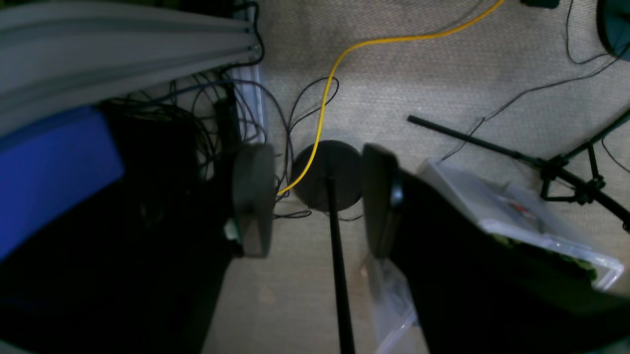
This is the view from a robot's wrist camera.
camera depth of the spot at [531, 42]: 62 centimetres
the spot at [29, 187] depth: 12 centimetres
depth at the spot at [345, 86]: 67 centimetres
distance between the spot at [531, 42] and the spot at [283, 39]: 58 centimetres
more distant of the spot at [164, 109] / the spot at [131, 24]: the spot at [164, 109]
